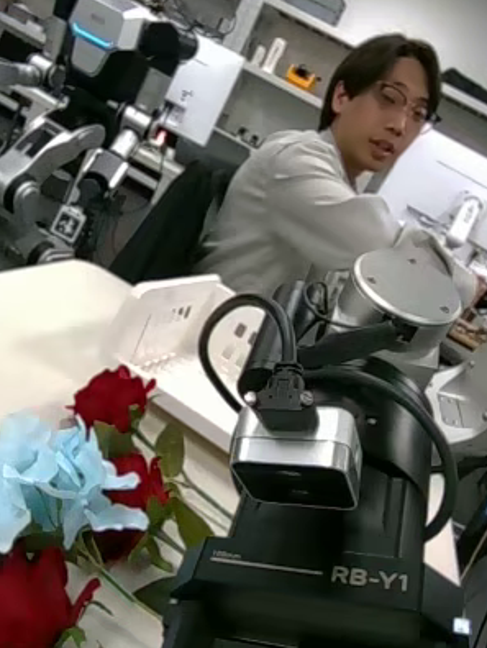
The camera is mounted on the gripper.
Does the camera see the point at (84, 225) from a shorter distance than the blue flower at (28, 478)?
Answer: no
Which is the more faraway one, the point at (51, 153) or the point at (143, 184)? Reply in plain English.
Answer: The point at (143, 184) is farther.
I'd like to know which is nearer the camera: the point at (79, 141) or the point at (432, 301). Reply in plain English.
Answer: The point at (432, 301) sits closer.
please estimate depth for the point at (277, 402)
Reply in plain English.
Answer: Looks like 0.22m.
Camera distance of the point at (20, 145)? Reply in plain English.
Answer: The camera is 2.15m from the point at (20, 145).
If I drew a straight line from the point at (79, 141) to the blue flower at (28, 478), how long would it be? Reply in plain English.
Answer: Approximately 1.99m.
